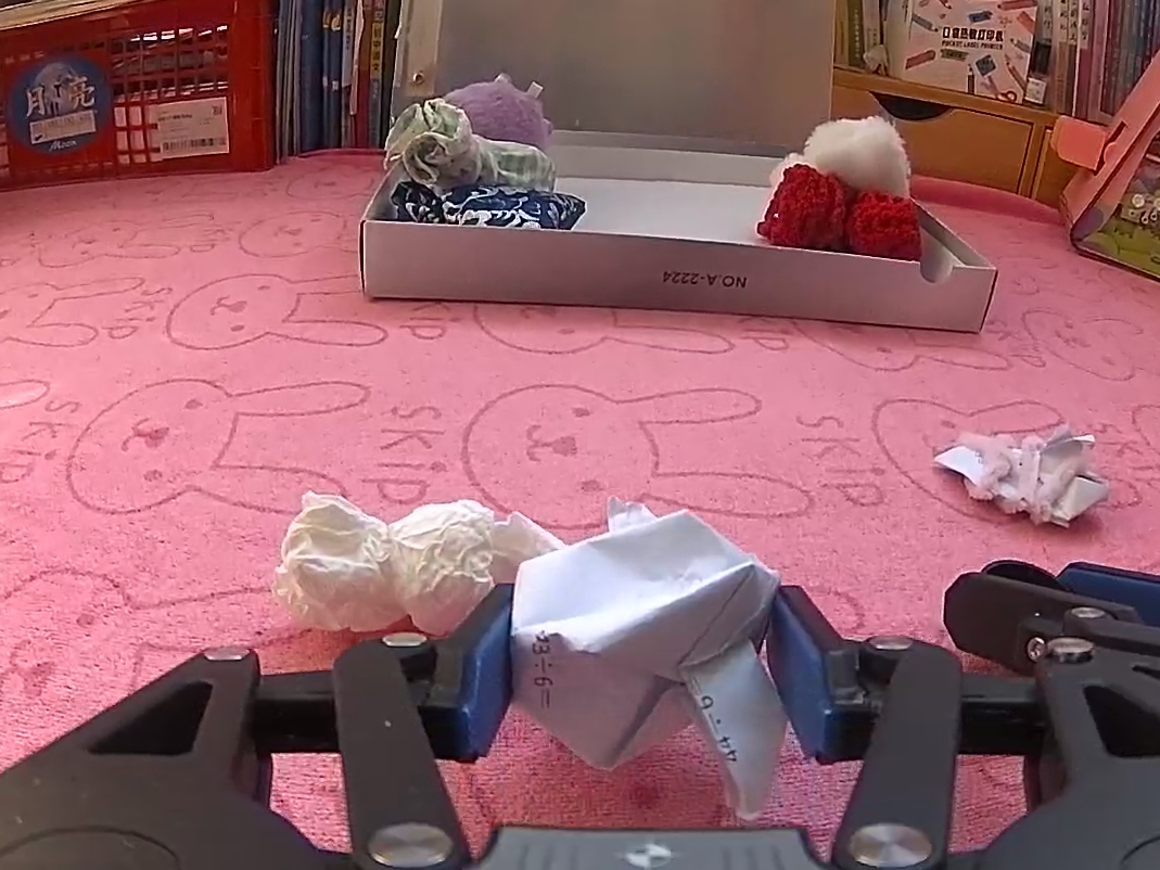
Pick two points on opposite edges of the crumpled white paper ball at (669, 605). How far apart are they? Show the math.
Physical size ≈ 4.8 cm
Edge pixels: (615, 767), (699, 519)
Size in the image = √((699 − 615)² + (767 − 519)²) = 262 px
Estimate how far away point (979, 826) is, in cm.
14.8
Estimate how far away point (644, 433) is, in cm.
27.0
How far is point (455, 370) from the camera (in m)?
0.29
